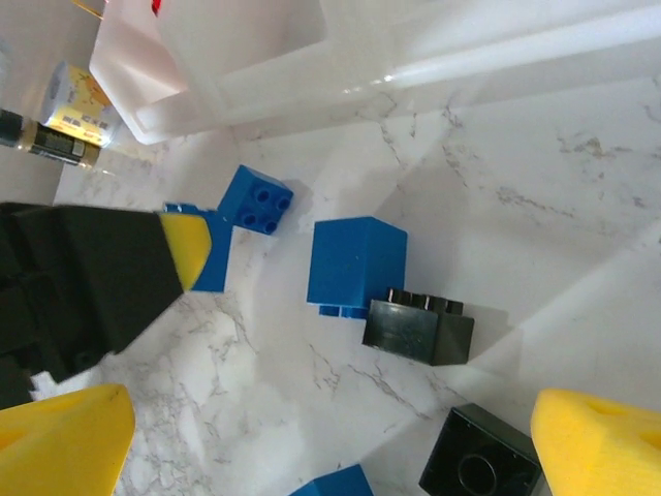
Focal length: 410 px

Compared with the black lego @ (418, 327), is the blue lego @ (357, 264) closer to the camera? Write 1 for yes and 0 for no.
0
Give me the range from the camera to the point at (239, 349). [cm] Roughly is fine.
Close to 26 centimetres.
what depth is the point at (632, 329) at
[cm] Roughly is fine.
About 13 centimetres from the camera.
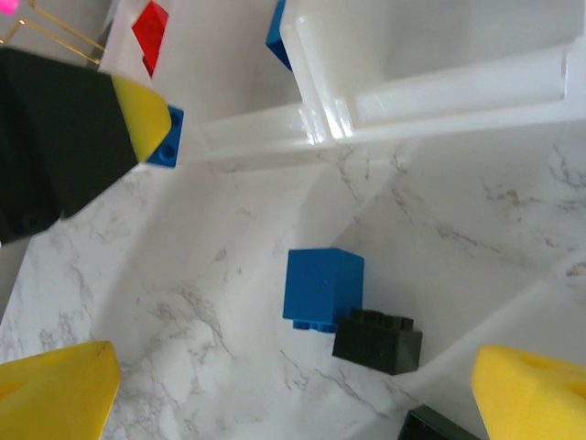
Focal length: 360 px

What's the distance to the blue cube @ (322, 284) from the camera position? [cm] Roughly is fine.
18 centimetres.
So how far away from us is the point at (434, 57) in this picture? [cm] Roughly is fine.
Approximately 21 centimetres.
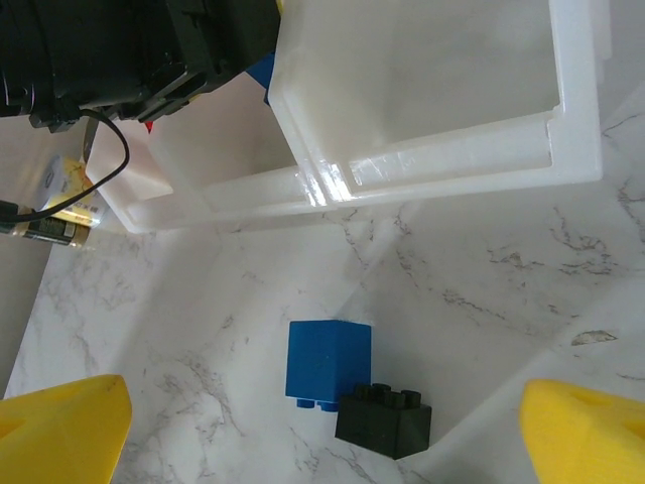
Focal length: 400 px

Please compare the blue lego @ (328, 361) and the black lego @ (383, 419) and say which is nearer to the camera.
The nearer one is the black lego.
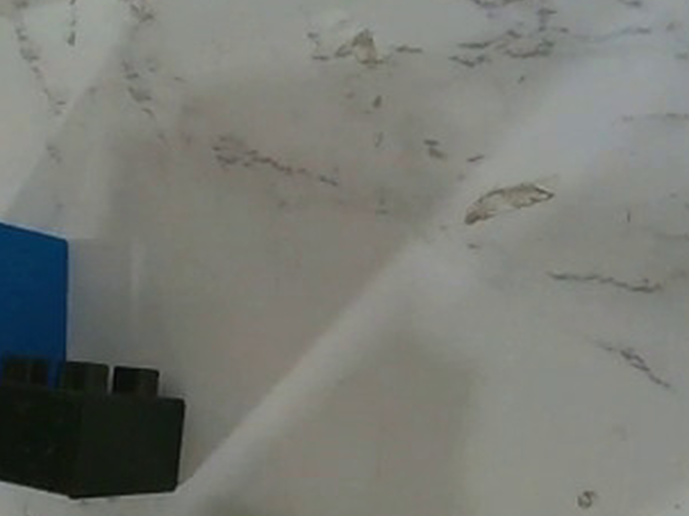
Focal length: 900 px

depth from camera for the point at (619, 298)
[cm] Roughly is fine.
Around 15 centimetres.
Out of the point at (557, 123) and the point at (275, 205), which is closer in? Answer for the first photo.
The nearer one is the point at (557, 123).
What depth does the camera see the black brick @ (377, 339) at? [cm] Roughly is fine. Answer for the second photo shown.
About 16 centimetres.
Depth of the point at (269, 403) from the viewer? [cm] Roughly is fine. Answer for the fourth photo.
It's roughly 17 centimetres from the lens.
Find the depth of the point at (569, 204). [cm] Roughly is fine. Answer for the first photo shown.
About 15 centimetres.
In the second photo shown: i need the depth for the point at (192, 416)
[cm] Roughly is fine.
Estimated at 26 centimetres.
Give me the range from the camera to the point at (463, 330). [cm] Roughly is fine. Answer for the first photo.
Looks like 16 centimetres.
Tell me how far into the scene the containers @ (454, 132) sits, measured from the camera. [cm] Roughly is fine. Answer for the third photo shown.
That's 16 centimetres.
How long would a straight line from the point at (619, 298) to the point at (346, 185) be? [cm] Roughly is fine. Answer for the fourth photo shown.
About 5 centimetres, straight-line.
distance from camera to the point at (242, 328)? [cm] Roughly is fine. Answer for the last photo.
Its depth is about 18 centimetres.
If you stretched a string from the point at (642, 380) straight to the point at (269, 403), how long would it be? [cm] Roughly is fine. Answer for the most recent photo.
Best guess: 7 centimetres.
